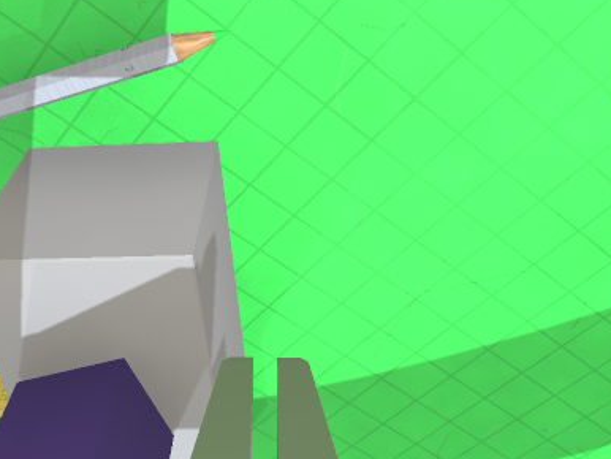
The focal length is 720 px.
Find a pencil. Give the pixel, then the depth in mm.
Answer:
(48, 87), 223 mm

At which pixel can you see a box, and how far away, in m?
(113, 274), 0.198 m

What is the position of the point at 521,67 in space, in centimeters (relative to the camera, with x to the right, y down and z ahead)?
(6.8, -5.2, 22.9)

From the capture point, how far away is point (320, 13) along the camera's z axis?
21.8 cm

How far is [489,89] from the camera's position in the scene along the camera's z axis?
0.233 metres

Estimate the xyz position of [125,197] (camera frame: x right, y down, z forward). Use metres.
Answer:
(-0.055, -0.010, 0.219)

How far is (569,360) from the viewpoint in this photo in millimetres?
306

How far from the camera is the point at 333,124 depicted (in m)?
0.241

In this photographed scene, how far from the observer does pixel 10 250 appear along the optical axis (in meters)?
0.199

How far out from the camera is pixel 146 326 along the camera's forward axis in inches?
8.23

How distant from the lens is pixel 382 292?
0.285m

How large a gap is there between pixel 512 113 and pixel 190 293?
0.396 ft

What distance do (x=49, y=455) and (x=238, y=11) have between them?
138 mm

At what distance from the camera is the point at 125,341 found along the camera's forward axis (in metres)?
0.213
